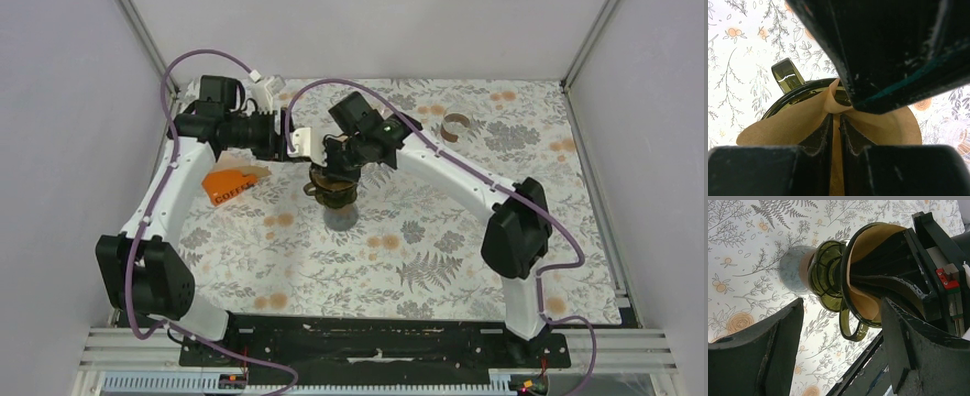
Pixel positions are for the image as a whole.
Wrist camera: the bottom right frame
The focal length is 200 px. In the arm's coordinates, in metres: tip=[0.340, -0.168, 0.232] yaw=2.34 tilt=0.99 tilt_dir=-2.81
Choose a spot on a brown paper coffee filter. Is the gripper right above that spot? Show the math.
Brown paper coffee filter: pixel (867, 301)
Where the gripper would land: (771, 287)
Gap right in the image ≈ 0.040 m
Gap up in the image ≈ -0.004 m
Image right, in the arm's axes = (cos(yaw), sin(yaw)) = (cos(2.34), sin(2.34)) = (-0.696, 0.718)
Image up, in the arm's axes = (-sin(yaw), cos(yaw)) = (-0.718, -0.696)
Move = gap right * image right + gap up * image up = 0.040 * (-0.696, 0.718) + (-0.004) * (-0.718, -0.696) = (-0.025, 0.032) m
Target = tip + move = (0.340, -0.168) + (-0.025, 0.032) = (0.315, -0.136) m
Length of the move = sqrt((-0.025)^2 + 0.032^2) = 0.041 m
Lined up (within 0.02 m)? 0.041 >= 0.02, so no
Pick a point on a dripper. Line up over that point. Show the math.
Dripper: pixel (827, 276)
Where the gripper would land: (771, 287)
Gap right in the image ≈ 0.024 m
Gap up in the image ≈ 0.019 m
Image right, in the arm's axes = (cos(yaw), sin(yaw)) = (cos(2.34), sin(2.34)) = (-0.696, 0.718)
Image up, in the arm's axes = (-sin(yaw), cos(yaw)) = (-0.718, -0.696)
Move = gap right * image right + gap up * image up = 0.024 * (-0.696, 0.718) + 0.019 * (-0.718, -0.696) = (-0.030, 0.004) m
Target = tip + move = (0.340, -0.168) + (-0.030, 0.004) = (0.310, -0.164) m
Length of the move = sqrt((-0.030)^2 + 0.004^2) = 0.030 m
Lined up before the move (within 0.02 m)? 0.030 >= 0.02, so no
